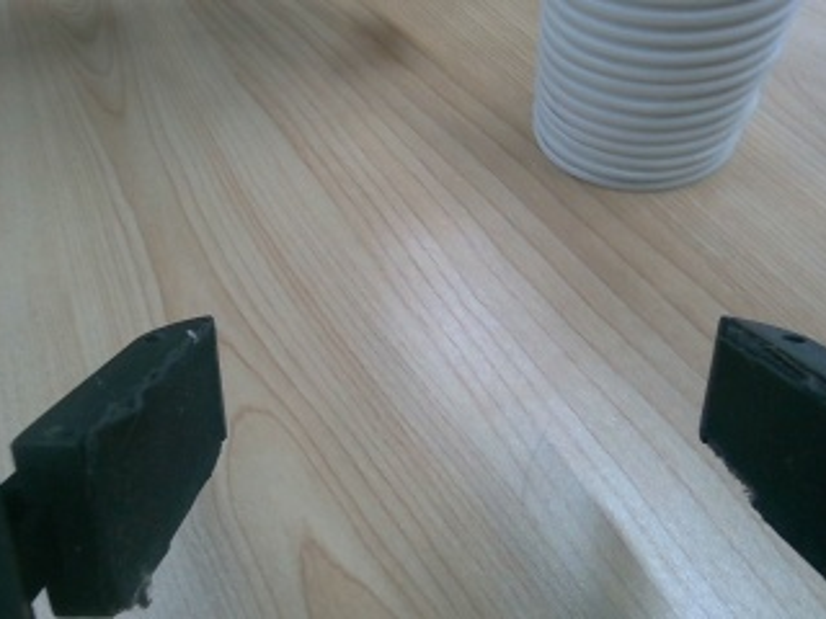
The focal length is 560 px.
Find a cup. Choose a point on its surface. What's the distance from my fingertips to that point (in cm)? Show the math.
Where the fingertips would meet: at (455, 352), depth ≈ 11.2 cm
Cup: at (654, 65), depth ≈ 15.1 cm
Forward = object depth - fingertip depth = 15.1 - 11.2 = 3.9 cm
Right of the fingertips ≈ 5.7 cm
Down from the fingertips ≈ -7.5 cm
Distance = √(forward² + right² + down²) = √(3.9² + 5.7² + (-7.5)²) = 10.2 cm
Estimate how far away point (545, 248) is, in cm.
18.0
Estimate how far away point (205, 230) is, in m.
0.20
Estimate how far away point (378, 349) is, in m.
0.17
